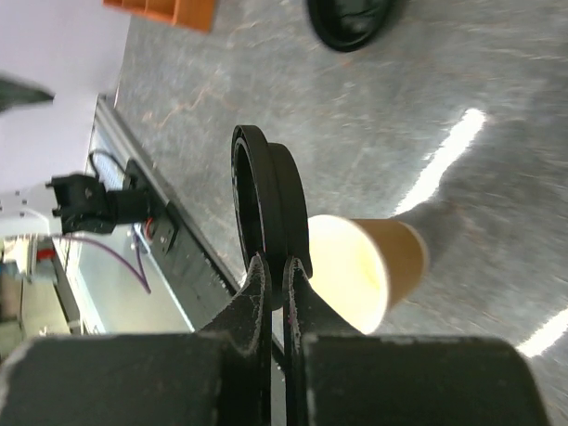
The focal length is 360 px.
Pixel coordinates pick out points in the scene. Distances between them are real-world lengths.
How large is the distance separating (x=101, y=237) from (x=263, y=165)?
2.660 ft

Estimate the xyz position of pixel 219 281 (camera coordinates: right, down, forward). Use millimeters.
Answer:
(-90, 96, 505)

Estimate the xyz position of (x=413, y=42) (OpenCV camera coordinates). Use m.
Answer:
(0.103, -0.136, 0.287)

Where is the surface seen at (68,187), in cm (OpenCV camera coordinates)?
(-31.2, -3.8, 52.2)

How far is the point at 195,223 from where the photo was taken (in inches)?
21.40

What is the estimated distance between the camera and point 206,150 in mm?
504

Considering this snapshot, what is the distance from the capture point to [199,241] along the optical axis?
54.0 cm

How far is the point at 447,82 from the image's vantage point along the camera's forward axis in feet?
0.889

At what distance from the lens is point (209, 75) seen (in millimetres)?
485

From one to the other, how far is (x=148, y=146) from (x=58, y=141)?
1.010 ft

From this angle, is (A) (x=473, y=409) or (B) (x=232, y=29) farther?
(B) (x=232, y=29)

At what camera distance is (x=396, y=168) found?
12.07 inches

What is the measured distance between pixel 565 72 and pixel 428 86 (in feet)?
0.284

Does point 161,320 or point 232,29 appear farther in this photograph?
point 161,320

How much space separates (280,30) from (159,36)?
281 mm

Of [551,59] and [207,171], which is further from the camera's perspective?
[207,171]

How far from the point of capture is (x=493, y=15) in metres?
0.246

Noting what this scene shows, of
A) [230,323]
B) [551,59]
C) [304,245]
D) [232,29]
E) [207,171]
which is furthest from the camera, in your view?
[207,171]

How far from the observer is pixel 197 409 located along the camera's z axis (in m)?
0.030

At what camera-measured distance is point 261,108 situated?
0.419m

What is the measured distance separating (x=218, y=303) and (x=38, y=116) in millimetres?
568

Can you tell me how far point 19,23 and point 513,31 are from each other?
74.4 cm

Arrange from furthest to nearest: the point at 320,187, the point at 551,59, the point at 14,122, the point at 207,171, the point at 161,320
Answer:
the point at 14,122, the point at 161,320, the point at 207,171, the point at 320,187, the point at 551,59
